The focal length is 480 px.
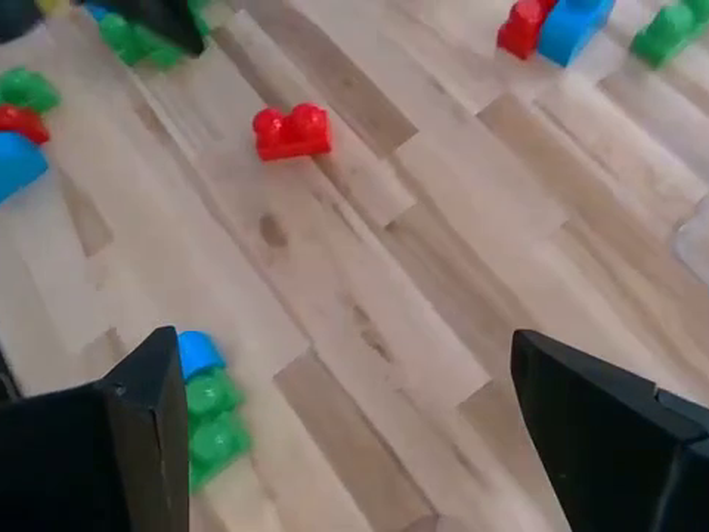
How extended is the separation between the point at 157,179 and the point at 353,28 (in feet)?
0.759

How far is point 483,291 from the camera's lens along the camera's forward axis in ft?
1.198

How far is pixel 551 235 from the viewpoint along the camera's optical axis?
36.8cm

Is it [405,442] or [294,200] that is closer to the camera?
[405,442]

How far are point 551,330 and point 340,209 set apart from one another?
19.1cm

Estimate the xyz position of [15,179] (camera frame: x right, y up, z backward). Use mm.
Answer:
(-319, 81, -453)

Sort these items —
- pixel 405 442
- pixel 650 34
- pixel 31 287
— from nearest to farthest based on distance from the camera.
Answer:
pixel 405 442 → pixel 650 34 → pixel 31 287

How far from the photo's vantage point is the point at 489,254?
372 millimetres

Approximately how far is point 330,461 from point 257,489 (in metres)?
0.058

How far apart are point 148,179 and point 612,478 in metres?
0.451

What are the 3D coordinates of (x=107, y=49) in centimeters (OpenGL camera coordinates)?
(-25.6, 22.4, -49.7)

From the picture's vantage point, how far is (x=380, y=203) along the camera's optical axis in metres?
0.399

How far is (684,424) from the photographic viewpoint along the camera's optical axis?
2.48 inches

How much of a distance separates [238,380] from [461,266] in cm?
19.6

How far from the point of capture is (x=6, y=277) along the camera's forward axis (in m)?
0.440

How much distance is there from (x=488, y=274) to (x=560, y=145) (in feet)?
0.407

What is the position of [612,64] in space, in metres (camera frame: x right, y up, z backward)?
(0.218, 0.170, -0.399)

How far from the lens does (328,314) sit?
380 millimetres

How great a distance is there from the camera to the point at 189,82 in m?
0.467

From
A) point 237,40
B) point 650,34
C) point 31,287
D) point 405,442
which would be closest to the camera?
point 405,442

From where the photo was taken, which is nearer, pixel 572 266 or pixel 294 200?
pixel 572 266

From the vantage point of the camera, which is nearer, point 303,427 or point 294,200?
point 303,427

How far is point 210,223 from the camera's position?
0.420 meters
